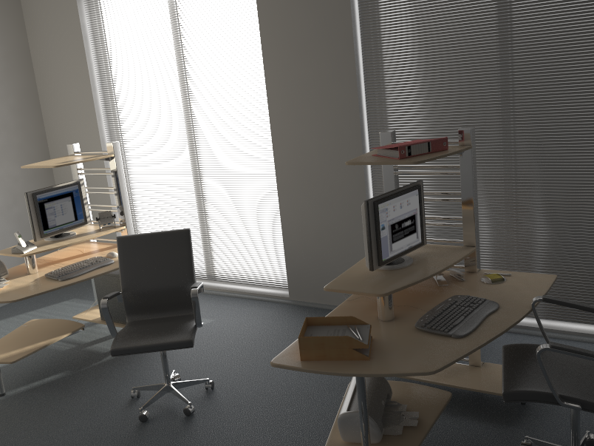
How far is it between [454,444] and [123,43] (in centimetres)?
459

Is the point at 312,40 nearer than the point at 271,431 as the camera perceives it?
No

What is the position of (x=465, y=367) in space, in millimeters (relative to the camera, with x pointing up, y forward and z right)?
(-864, 4001, 1007)

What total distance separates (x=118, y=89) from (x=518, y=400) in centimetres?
464

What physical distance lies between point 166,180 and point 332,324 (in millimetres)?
3413

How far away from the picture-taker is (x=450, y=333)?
305 centimetres

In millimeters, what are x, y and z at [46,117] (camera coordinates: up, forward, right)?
(1087, 6659, -2599)

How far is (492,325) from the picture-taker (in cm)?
313

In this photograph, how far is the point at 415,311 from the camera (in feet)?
11.1

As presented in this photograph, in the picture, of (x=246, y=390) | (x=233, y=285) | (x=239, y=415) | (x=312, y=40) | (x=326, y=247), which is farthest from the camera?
(x=233, y=285)

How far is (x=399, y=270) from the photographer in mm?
3535

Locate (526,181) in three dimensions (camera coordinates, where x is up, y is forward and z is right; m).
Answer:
(0.28, 4.48, 1.54)

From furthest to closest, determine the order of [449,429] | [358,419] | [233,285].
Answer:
[233,285], [449,429], [358,419]

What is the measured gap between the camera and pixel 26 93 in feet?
21.3

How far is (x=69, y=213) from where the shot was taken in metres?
5.03

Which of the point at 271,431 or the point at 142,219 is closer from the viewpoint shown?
the point at 271,431

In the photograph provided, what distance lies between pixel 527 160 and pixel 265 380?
227 cm

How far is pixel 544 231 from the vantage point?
4.51m

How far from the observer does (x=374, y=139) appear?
495 centimetres

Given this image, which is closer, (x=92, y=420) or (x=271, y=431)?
(x=271, y=431)

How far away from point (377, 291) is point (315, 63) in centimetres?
230

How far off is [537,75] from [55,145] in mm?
4733

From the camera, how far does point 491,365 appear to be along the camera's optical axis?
157 inches
